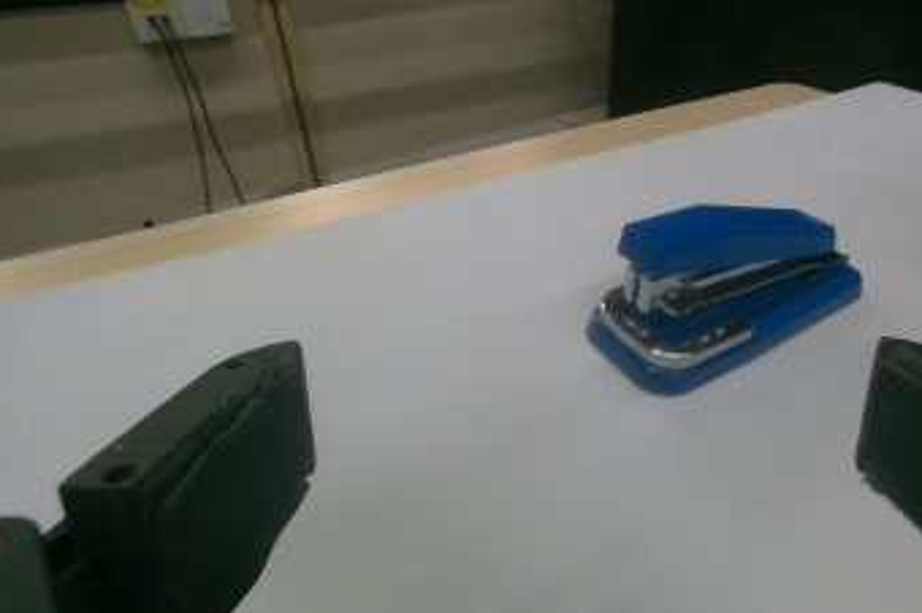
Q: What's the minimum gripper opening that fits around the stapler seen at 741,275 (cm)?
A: approximately 6.8 cm
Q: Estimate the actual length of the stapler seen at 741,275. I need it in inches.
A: approximately 4.6 in
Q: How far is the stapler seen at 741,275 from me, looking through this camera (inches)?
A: approximately 9.9 in
